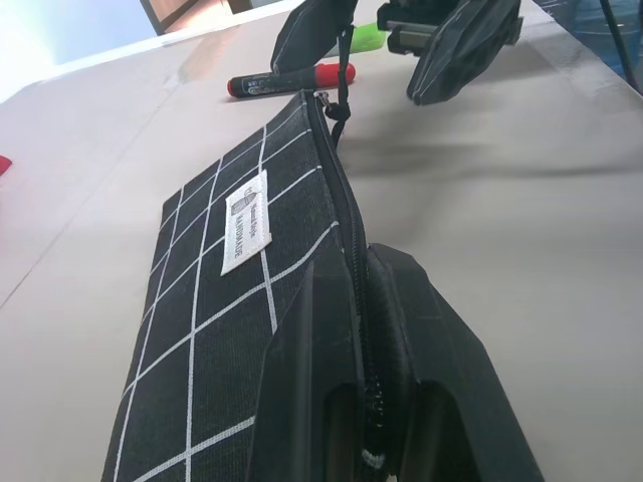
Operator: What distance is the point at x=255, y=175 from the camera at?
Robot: 192 mm
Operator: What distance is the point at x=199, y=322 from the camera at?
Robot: 153 mm
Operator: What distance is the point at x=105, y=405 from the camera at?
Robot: 185 mm
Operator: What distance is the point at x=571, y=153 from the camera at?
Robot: 200 mm
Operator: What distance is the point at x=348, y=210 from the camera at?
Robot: 125 mm
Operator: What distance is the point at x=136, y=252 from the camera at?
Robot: 261 mm
